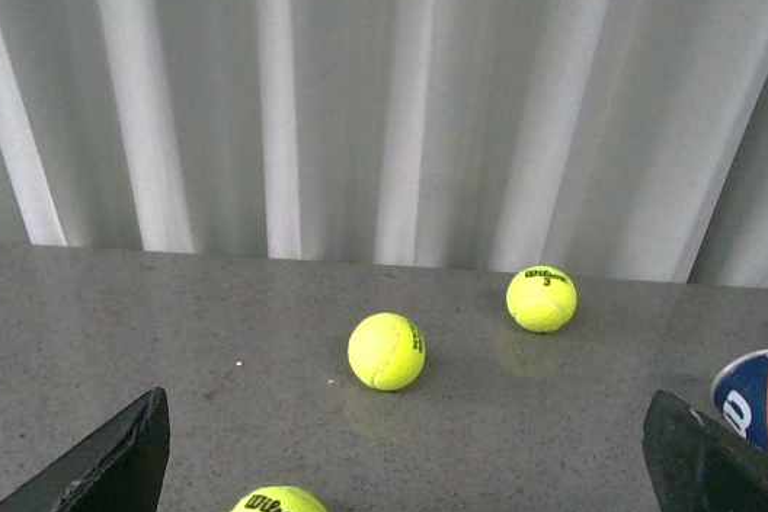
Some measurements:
(1) Align with the can located at (764, 392): left or right?
a: left
b: right
Solution: b
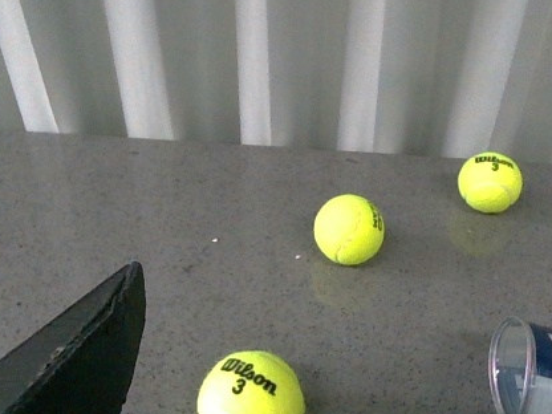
(2) Align with the can located at (543, 386): left or right?
a: left
b: right
Solution: b
